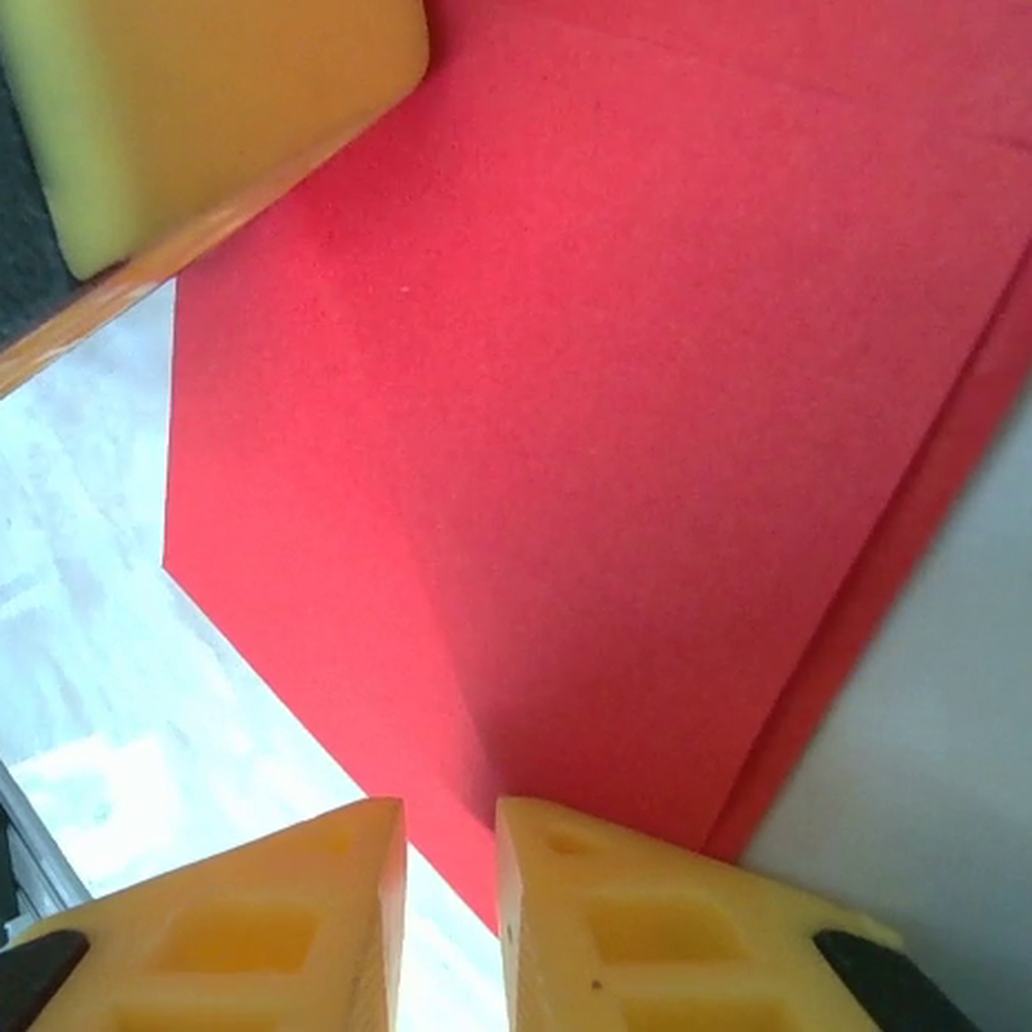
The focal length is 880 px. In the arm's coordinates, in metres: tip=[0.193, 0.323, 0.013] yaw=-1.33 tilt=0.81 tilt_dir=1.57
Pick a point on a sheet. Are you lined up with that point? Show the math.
Sheet: pixel (628, 408)
Going straight down, the gripper lands at: (485, 819)
Error right in the picture: about 0.017 m
Error up in the picture: about 0.048 m
Picture right, in the arm's axes = (cos(yaw), sin(yaw)) = (cos(-1.33), sin(-1.33)) = (0.238, -0.971)
Picture up, in the arm's axes = (-sin(yaw), cos(yaw)) = (0.971, 0.238)
Move = error right * picture right + error up * picture up = 0.017 * (0.238, -0.971) + 0.048 * (0.971, 0.238) = (0.051, -0.005) m
Goal = tip + move = (0.193, 0.323) + (0.051, -0.005) = (0.244, 0.318) m
Length of the move = sqrt(0.051^2 + (-0.005)^2) = 0.051 m
Lined up (within 0.02 m)? 0.051 >= 0.02, so no
